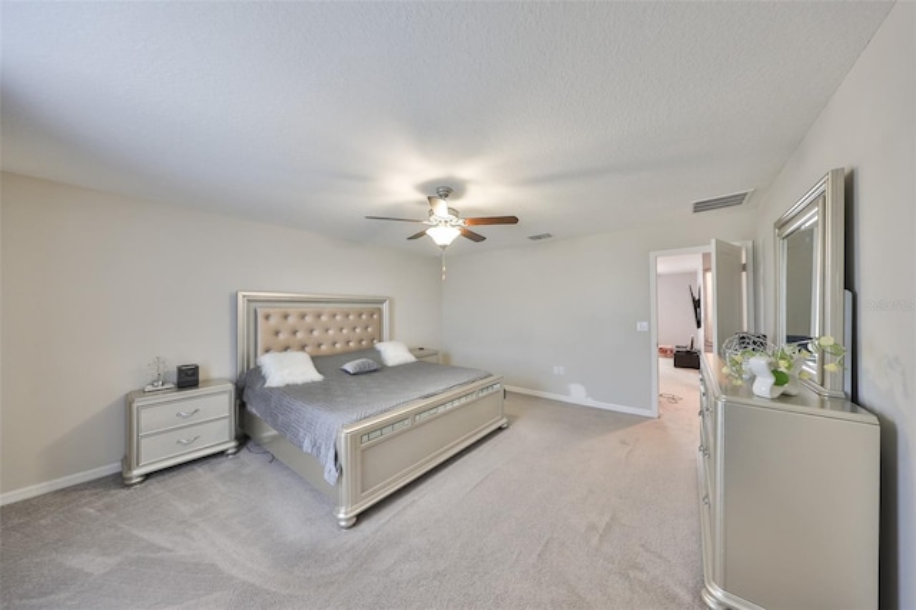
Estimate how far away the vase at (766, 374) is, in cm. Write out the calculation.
Endpoints: (766, 356), (767, 399)
True span ≈ 18.2 cm
Apparent span = √((767 - 766)² + (399 - 356)²) = 43 px
Focal length ≈ 310 px
Distance = focal length × true span / apparent span = 310 × 18.2 / 43 = 131.2 cm
